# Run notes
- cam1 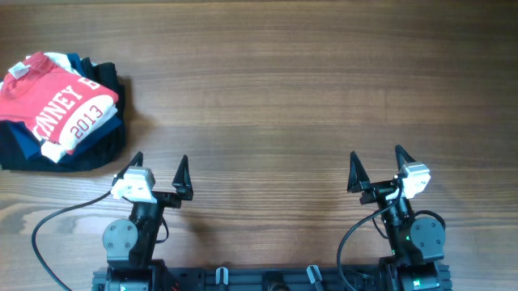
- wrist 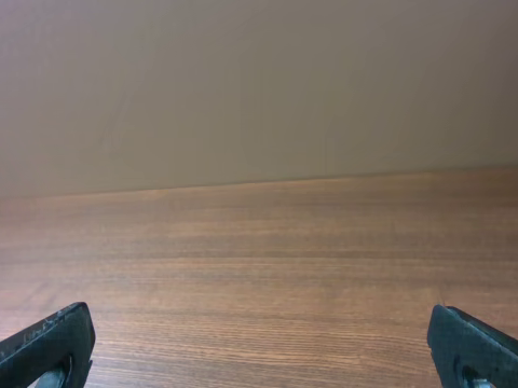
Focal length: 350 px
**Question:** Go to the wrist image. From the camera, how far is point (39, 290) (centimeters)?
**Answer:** 45.6 cm

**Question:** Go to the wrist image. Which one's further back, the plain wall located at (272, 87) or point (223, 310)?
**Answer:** the plain wall located at (272, 87)

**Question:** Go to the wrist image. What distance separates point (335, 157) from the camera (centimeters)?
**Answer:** 58.9 cm

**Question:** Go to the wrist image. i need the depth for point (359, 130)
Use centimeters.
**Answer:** 55.9 cm

